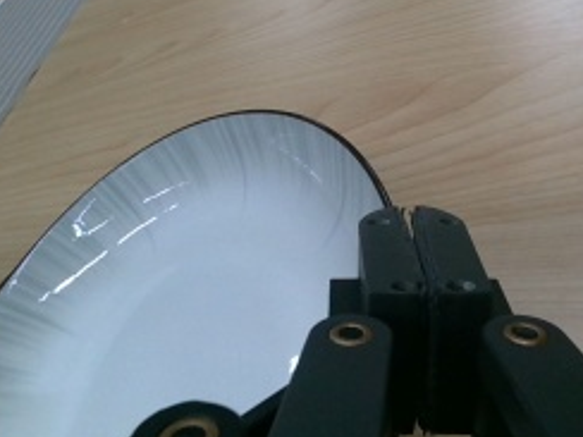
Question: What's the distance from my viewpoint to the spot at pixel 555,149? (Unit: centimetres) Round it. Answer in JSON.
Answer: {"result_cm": 19}

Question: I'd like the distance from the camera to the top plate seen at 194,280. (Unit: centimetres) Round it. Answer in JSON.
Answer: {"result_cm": 20}

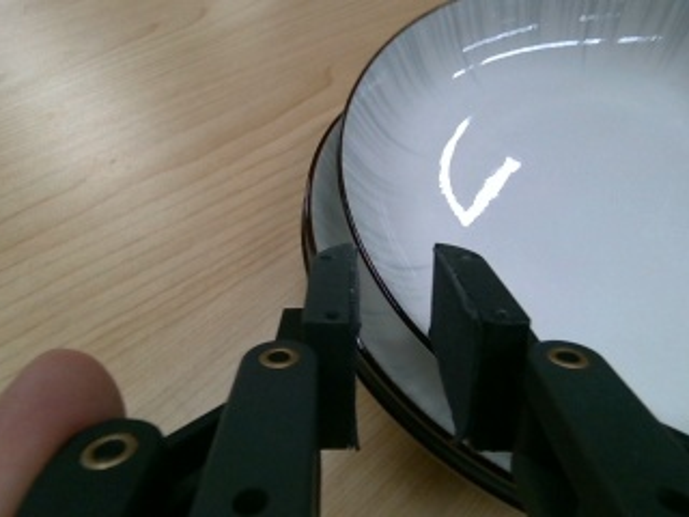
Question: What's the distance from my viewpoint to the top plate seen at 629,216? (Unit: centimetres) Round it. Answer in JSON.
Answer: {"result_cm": 17}

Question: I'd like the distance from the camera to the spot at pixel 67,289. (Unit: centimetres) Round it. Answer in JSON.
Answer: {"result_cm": 16}

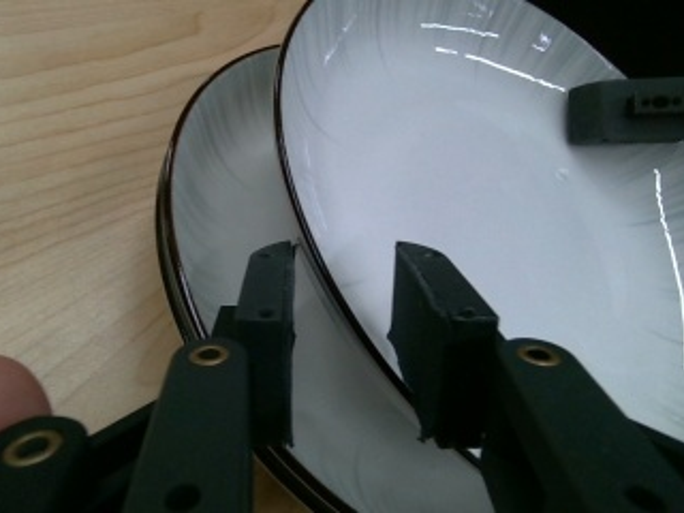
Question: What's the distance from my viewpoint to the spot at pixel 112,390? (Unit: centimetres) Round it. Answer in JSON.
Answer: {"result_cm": 11}

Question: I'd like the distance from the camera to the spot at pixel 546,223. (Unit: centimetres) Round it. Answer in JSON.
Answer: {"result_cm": 19}

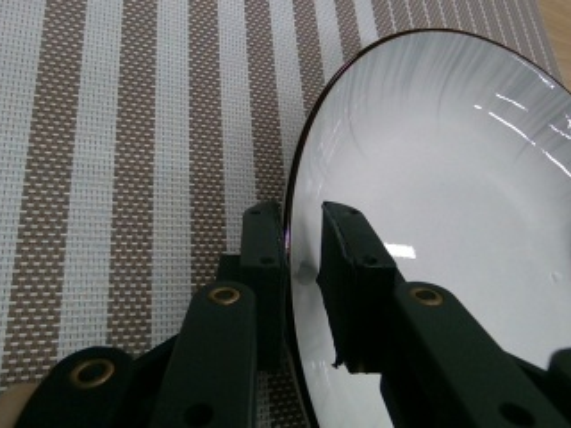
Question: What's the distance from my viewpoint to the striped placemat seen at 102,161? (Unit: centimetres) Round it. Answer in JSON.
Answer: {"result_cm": 11}

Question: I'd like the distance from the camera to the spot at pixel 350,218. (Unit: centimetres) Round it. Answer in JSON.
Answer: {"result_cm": 9}

